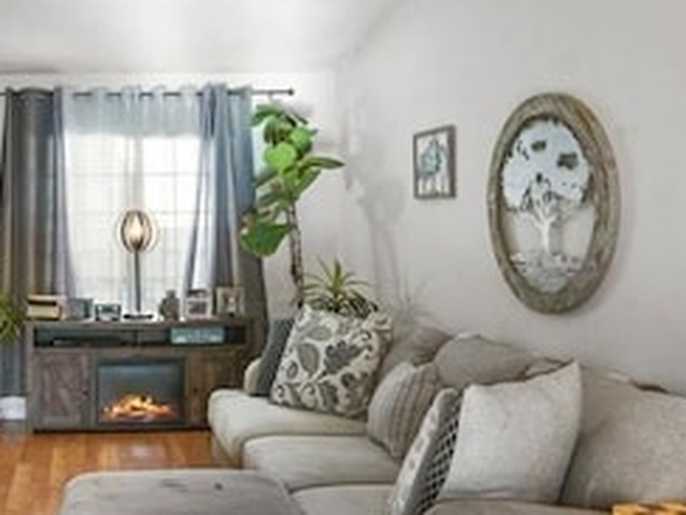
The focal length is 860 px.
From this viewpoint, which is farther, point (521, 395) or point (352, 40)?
point (352, 40)

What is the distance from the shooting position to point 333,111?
5.89 m

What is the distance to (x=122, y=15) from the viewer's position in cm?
468

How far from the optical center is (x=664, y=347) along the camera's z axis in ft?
9.84

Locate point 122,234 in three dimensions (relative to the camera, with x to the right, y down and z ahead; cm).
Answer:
(-144, -15, 547)

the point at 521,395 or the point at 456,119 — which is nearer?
the point at 521,395

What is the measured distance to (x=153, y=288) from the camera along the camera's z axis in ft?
18.4

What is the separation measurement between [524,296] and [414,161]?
52.1 inches

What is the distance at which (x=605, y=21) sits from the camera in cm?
320

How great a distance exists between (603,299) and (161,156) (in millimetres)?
3182

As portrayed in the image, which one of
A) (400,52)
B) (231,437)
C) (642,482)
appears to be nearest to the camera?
(642,482)

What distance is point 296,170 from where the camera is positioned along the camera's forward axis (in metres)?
5.20

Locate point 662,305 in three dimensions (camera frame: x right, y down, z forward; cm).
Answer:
(94, 15, 300)

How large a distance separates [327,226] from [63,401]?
2096 millimetres

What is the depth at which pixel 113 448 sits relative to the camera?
4840 millimetres

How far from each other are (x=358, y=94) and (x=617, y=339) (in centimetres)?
279

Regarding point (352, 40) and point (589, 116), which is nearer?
point (589, 116)

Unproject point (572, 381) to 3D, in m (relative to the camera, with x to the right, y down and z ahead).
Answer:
(0.57, 0.33, 2.50)

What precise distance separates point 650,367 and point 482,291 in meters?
1.09

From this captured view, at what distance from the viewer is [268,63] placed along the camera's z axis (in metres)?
5.62

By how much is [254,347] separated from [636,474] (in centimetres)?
335

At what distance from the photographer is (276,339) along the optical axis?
4359 millimetres

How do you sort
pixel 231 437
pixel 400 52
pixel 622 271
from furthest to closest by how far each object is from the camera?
1. pixel 400 52
2. pixel 231 437
3. pixel 622 271
